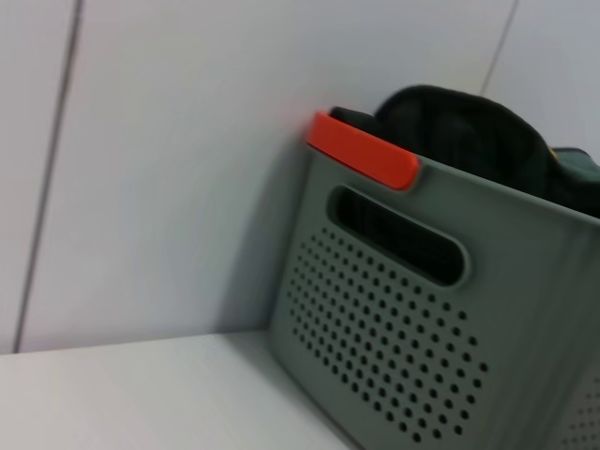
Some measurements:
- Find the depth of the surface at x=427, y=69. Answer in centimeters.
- ~48.3 cm.
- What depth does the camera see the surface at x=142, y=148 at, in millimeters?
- ~345 mm.
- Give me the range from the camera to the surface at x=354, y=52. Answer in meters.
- ~0.420 m.
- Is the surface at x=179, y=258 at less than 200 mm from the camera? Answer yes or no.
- No.
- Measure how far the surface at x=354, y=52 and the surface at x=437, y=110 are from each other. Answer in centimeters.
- ~7.5 cm.
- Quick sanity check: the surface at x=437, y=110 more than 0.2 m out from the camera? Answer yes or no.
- Yes.
